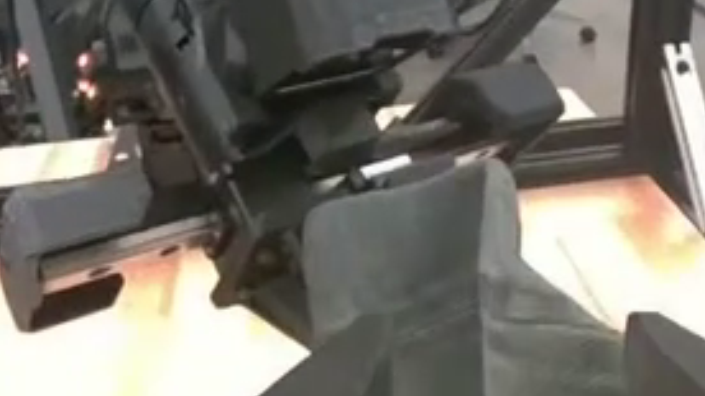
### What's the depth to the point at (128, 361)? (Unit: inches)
I'd estimate 20in.

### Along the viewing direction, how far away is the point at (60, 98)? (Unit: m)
It's roughly 1.92m from the lens.

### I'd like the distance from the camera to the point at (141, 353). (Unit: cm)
About 51cm.

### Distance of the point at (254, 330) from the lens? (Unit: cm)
Depth: 52cm.

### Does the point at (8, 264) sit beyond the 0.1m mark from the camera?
yes

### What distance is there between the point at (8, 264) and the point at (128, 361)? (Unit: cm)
30cm

